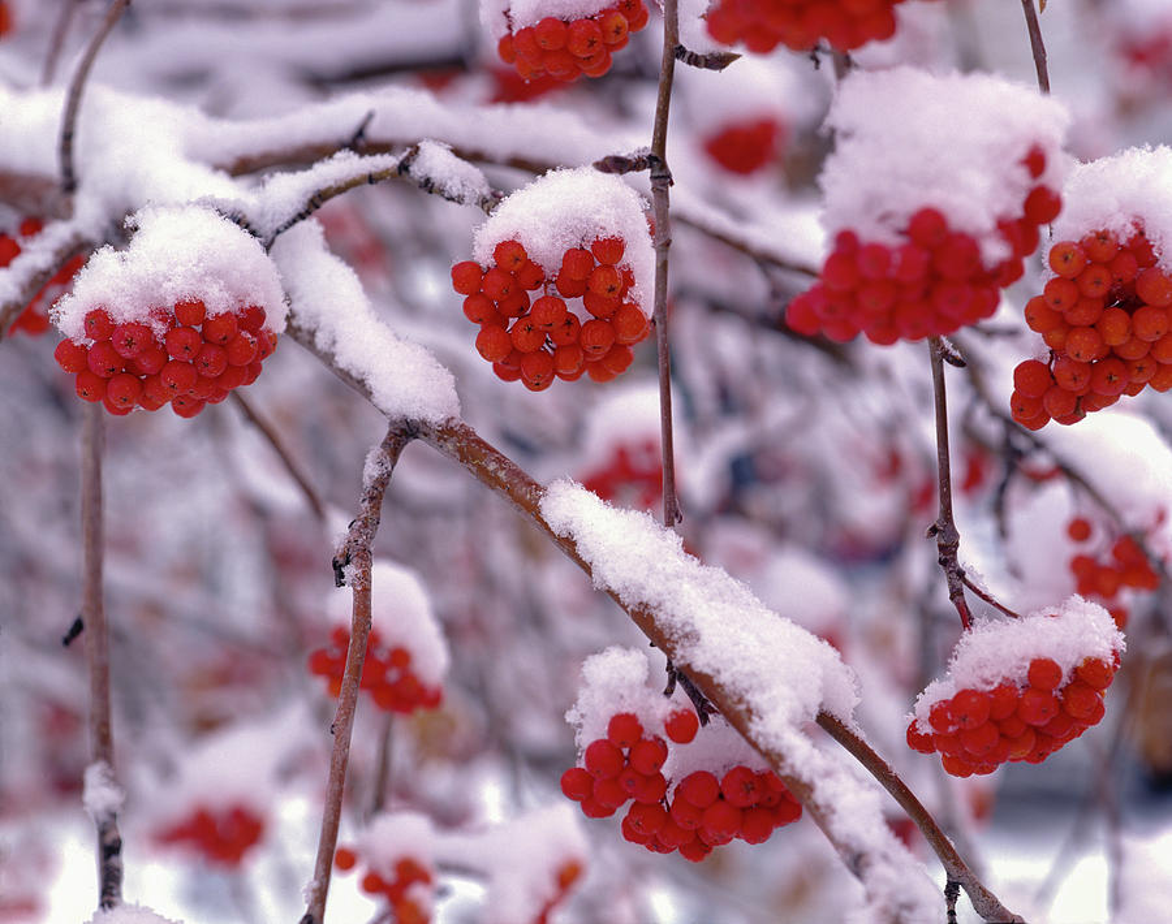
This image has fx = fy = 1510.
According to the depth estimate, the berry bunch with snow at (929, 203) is 32.9 cm from the camera.
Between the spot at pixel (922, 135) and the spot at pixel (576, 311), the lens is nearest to the spot at pixel (922, 135).
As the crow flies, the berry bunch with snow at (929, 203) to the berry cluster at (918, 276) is 1.6 cm.
